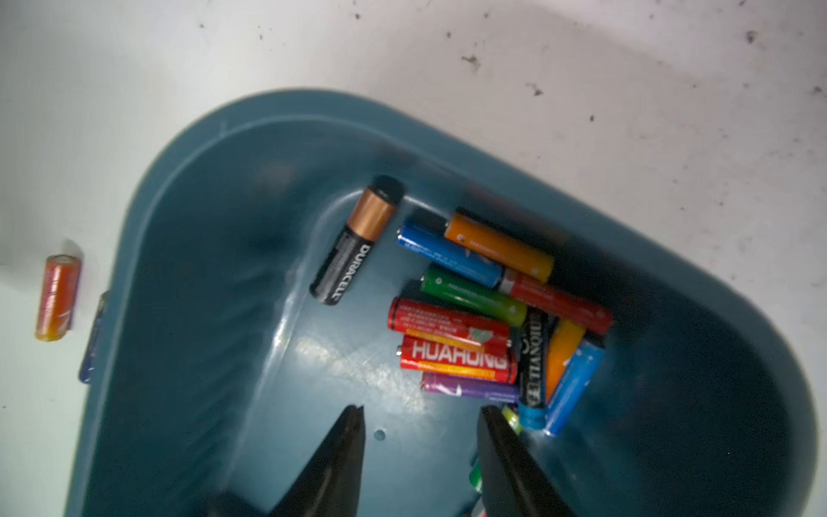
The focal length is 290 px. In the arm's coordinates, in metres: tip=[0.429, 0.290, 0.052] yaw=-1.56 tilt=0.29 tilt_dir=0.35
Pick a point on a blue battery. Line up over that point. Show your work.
Blue battery: at (455, 257)
Going straight down, the gripper lands at: (420, 377)
Offset right in the image: about 0.013 m
Offset up in the image: about 0.047 m
Image right, in the arm's axes = (cos(yaw), sin(yaw)) = (cos(-1.56), sin(-1.56)) = (0.011, -1.000)
Image up, in the arm's axes = (-sin(yaw), cos(yaw)) = (1.000, 0.011)
Move = offset right * image right + offset up * image up = 0.013 * (0.011, -1.000) + 0.047 * (1.000, 0.011) = (0.047, -0.012) m
New position = tip + move = (0.429, 0.290) + (0.047, -0.012) = (0.476, 0.278) m
Distance to move = sqrt(0.047^2 + (-0.012)^2) = 0.049 m
Lined up to begin with (within 0.02 m)? 0.049 >= 0.02, so no
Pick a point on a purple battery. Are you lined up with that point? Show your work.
Purple battery: at (437, 383)
Going straight down, the gripper lands at: (420, 377)
Offset right in the image: about 0.007 m
Offset up in the image: about -0.005 m
Image right, in the arm's axes = (cos(yaw), sin(yaw)) = (cos(-1.56), sin(-1.56)) = (0.011, -1.000)
Image up, in the arm's axes = (-sin(yaw), cos(yaw)) = (1.000, 0.011)
Move = offset right * image right + offset up * image up = 0.007 * (0.011, -1.000) + (-0.005) * (1.000, 0.011) = (-0.005, -0.007) m
New position = tip + move = (0.429, 0.290) + (-0.005, -0.007) = (0.424, 0.283) m
Distance to move = sqrt((-0.005)^2 + (-0.007)^2) = 0.009 m
Lined up (within 0.02 m)? 0.009 < 0.02, so yes
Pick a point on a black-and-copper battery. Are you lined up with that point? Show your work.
Black-and-copper battery: at (374, 209)
Going straight down, the gripper lands at: (420, 377)
Offset right in the image: about -0.018 m
Offset up in the image: about 0.063 m
Image right, in the arm's axes = (cos(yaw), sin(yaw)) = (cos(-1.56), sin(-1.56)) = (0.011, -1.000)
Image up, in the arm's axes = (-sin(yaw), cos(yaw)) = (1.000, 0.011)
Move = offset right * image right + offset up * image up = -0.018 * (0.011, -1.000) + 0.063 * (1.000, 0.011) = (0.063, 0.019) m
New position = tip + move = (0.429, 0.290) + (0.063, 0.019) = (0.492, 0.309) m
Distance to move = sqrt(0.063^2 + 0.019^2) = 0.066 m
Lined up (within 0.02 m)? 0.066 >= 0.02, so no
